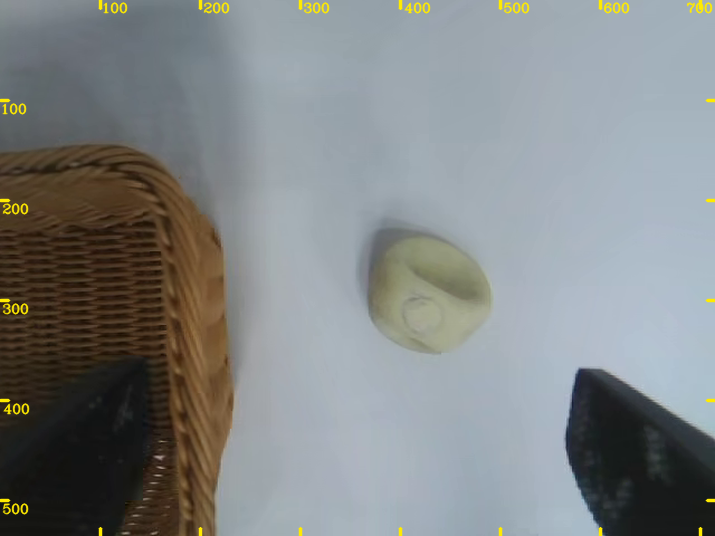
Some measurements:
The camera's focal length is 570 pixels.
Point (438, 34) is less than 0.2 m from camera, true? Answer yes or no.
no

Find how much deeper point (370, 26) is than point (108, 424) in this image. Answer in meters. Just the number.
0.199

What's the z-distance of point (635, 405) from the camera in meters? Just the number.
0.100

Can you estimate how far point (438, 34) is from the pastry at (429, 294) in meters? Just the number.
0.136

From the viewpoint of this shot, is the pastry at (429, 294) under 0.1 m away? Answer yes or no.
no

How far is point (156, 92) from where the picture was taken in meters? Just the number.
0.316

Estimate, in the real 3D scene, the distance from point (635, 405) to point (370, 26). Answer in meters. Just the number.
0.253

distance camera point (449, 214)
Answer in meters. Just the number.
0.303

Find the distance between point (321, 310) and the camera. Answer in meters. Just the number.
0.318

